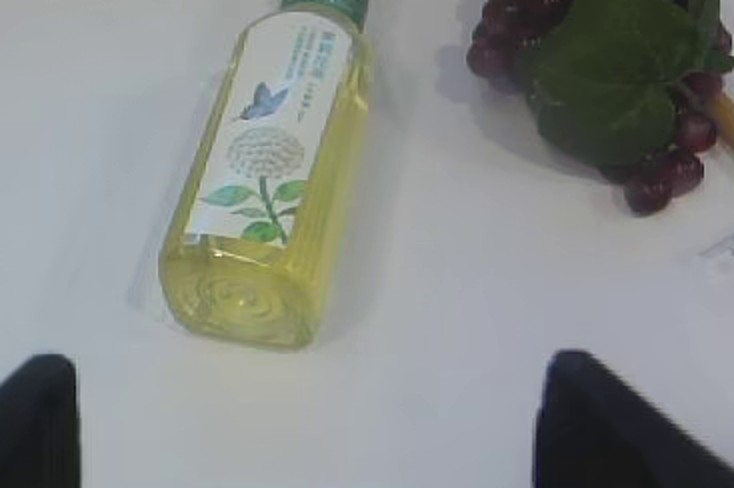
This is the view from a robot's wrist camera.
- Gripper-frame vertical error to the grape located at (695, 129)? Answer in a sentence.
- For the arm to point straight at the grape located at (695, 129), its up/down shift in the tool frame is 6 cm down.
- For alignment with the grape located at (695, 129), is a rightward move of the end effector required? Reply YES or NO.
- YES
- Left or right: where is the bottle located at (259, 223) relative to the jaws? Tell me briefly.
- Left, judging by the image.
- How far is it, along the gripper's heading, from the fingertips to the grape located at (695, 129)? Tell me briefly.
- 29 cm in the pointing direction.
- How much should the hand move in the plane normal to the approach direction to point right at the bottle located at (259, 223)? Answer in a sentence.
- Go 1 cm to the left and 7 cm down.
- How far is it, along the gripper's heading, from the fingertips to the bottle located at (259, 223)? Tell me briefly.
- Looks like 22 cm.
